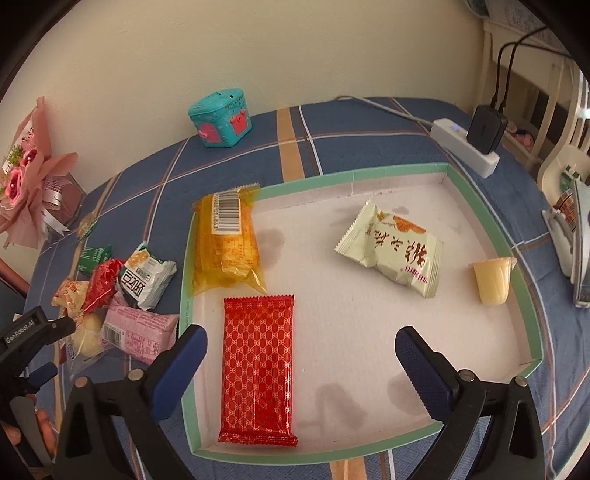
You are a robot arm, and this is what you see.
**Question:** The surface at (x=201, y=403) and the surface at (x=380, y=140): which one is nearer to the camera?
**Answer:** The surface at (x=201, y=403), by the look of it.

**Question:** What is the depth value of the surface at (x=250, y=282)?
**Answer:** Around 177 millimetres.

**Question:** how far is it the surface at (x=380, y=140) to the surface at (x=403, y=274)
**Answer:** roughly 218 millimetres

